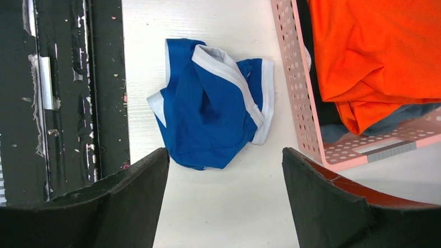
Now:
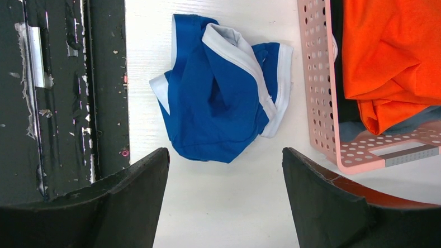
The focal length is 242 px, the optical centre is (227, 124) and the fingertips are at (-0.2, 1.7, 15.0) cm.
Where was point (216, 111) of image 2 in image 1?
[206, 119]
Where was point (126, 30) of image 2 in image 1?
[124, 55]
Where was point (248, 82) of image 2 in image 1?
[234, 92]
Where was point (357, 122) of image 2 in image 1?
[340, 124]
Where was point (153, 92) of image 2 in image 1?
[151, 108]
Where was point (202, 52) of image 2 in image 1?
[192, 69]
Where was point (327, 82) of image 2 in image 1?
[305, 88]
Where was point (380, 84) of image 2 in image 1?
[351, 85]
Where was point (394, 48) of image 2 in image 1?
[360, 54]
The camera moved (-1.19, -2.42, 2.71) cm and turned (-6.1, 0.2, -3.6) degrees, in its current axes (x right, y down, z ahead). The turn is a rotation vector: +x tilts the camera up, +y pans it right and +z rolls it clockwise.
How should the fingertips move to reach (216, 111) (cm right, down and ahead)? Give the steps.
Match in image 1: (206, 119)
Lens distortion: small
With the camera's turn undone = (206, 119) rotated by (6.1, -0.2, 3.6) degrees = (206, 92)
Disparity in y = 92 - 111 = -19 px
Pixels from centre = 92 - 124 = -32 px
Depth = (focal length * move down - pixels from centre * move ahead) / disparity = (242 * (-2.42) - (-32) * 2.71) / (-19) = (-585.64 - (-86.72)) / (-19) = -498.92 / (-19) = 26.3 cm
Right of the camera = (x - centre x) * depth / focal length = (216 - 227) * 26.3 / 242 = -1.2 cm
Down from the camera = (y - centre y) * depth / focal length = (111 - 124) * 26.3 / 242 = -1.4 cm
Offset = (right, down, depth) - fingertips = (-1.2, -1.4, 26.3) - (-0.2, 1.7, 15.0) = (-1.0, -3.1, 11.3) cm
Would the fingertips close on that exact spot? no
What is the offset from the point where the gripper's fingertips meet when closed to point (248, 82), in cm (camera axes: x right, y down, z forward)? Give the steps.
Match in image 1: (234, 92)
Lens distortion: small
With the camera's turn undone = (234, 92) rotated by (6.1, -0.2, 3.6) degrees = (236, 66)
Disparity in y = 66 - 82 = -16 px
Pixels from centre = 66 - 124 = -58 px
Depth = (focal length * move down - pixels from centre * move ahead) / disparity = (242 * (-2.42) - (-58) * 2.71) / (-16) = (-585.64 - (-157.18)) / (-16) = -428.46 / (-16) = 26.8 cm
Right of the camera = (x - centre x) * depth / focal length = (248 - 227) * 26.8 / 242 = 2.3 cm
Down from the camera = (y - centre y) * depth / focal length = (82 - 124) * 26.8 / 242 = -4.7 cm
Offset = (right, down, depth) - fingertips = (2.3, -4.7, 26.8) - (-0.2, 1.7, 15.0) = (2.5, -6.4, 11.8) cm
Would the fingertips close on that exact spot? no
